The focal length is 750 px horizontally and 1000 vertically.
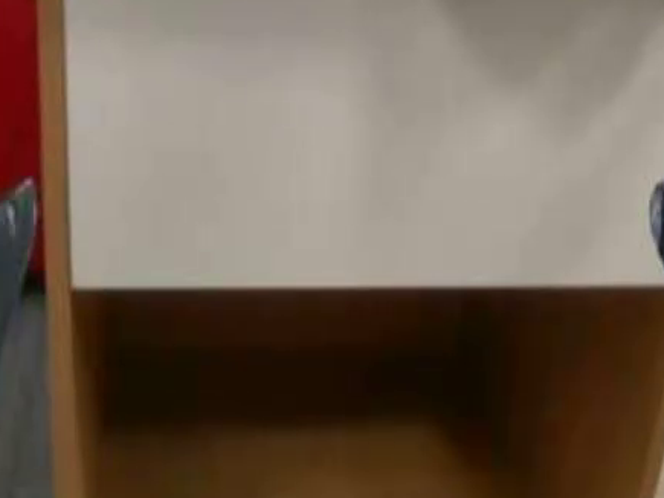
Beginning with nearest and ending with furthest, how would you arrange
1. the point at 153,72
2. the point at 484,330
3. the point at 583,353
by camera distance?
the point at 153,72 < the point at 583,353 < the point at 484,330

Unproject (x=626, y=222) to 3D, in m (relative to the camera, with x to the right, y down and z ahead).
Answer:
(0.171, -0.012, 0.451)

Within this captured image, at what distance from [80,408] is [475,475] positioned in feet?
1.17

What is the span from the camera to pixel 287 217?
1.319 feet

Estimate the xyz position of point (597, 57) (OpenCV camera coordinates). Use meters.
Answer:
(0.141, -0.077, 0.406)

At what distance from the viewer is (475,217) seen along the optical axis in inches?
16.86

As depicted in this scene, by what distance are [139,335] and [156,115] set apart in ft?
1.35

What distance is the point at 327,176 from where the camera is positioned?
1.305ft

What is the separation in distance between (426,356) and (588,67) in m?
0.42

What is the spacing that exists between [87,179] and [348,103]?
137 millimetres

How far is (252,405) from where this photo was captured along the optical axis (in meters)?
0.70

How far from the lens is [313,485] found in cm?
63.0

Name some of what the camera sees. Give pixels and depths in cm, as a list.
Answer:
- table [394,98]: 39.0 cm

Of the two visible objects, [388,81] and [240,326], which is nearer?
[388,81]

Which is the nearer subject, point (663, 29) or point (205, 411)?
point (663, 29)

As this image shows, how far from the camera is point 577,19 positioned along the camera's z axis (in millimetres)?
395

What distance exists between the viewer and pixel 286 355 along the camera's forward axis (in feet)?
2.51

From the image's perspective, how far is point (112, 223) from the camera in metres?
0.38
